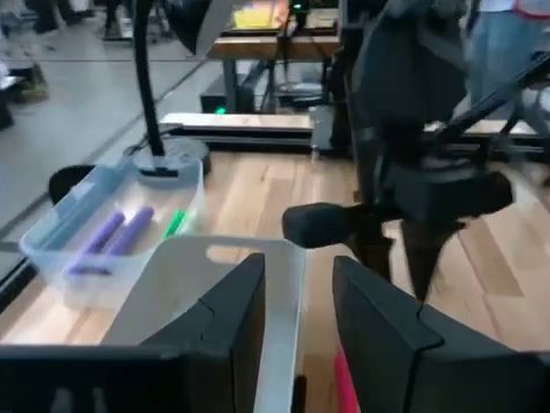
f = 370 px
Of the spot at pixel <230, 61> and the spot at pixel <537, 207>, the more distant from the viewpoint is the spot at pixel <230, 61>.
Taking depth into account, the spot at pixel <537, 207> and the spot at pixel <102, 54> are 234.9 inches apart.
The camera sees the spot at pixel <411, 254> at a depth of 12.7 inches.
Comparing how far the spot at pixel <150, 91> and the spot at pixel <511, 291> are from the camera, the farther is the spot at pixel <150, 91>.
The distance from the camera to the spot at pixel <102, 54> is 208.1 inches.
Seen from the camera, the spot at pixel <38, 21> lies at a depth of 197.3 inches.
